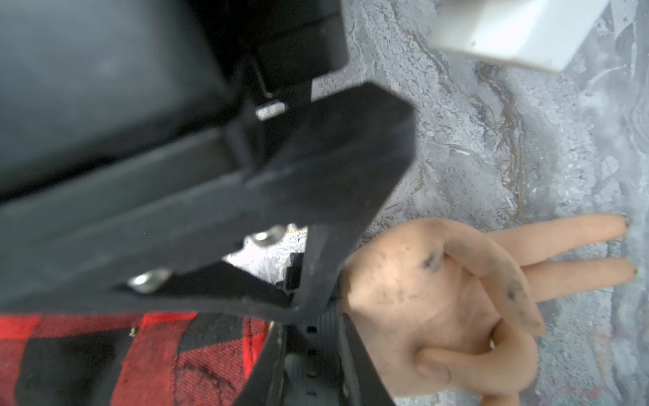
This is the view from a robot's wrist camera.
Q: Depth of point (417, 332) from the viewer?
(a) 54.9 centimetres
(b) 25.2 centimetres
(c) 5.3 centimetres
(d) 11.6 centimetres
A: d
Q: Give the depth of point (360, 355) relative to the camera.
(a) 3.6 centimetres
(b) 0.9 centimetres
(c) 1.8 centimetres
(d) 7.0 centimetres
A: d
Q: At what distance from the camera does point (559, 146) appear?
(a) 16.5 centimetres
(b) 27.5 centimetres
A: a
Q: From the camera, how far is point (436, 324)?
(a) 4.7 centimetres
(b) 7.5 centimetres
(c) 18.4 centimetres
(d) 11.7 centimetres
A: d
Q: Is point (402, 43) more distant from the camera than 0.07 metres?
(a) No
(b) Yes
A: b
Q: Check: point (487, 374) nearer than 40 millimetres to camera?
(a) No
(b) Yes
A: a
